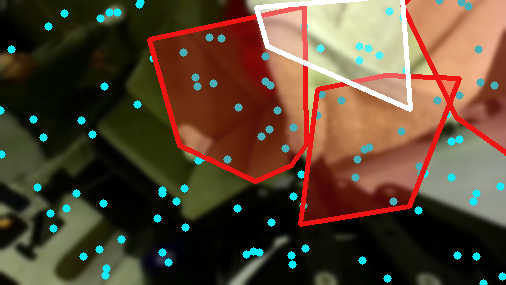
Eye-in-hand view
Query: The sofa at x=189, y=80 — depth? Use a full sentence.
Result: The range from the camera to the sofa at x=189, y=80 is 1.34 m.
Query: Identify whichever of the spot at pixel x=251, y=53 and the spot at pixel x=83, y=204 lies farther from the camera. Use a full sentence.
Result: Of the spot at pixel x=251, y=53 and the spot at pixel x=83, y=204, the one sitting further away is the spot at pixel x=83, y=204.
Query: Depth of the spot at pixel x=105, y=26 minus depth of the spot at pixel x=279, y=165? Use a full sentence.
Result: The depth of the spot at pixel x=105, y=26 minus the depth of the spot at pixel x=279, y=165 comes out to 0.54 m.
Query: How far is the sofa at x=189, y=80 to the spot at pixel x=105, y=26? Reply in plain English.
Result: Straight-line distance, the sofa at x=189, y=80 to the spot at pixel x=105, y=26: 0.60 m.
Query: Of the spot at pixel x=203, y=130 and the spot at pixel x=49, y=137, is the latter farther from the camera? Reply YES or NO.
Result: NO
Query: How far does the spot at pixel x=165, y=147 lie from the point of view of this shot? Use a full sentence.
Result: From where the picture was taken, the spot at pixel x=165, y=147 is about 1.57 m away.
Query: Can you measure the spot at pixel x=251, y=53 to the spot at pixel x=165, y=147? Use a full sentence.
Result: The direct distance between the spot at pixel x=251, y=53 and the spot at pixel x=165, y=147 works out to 0.87 m.
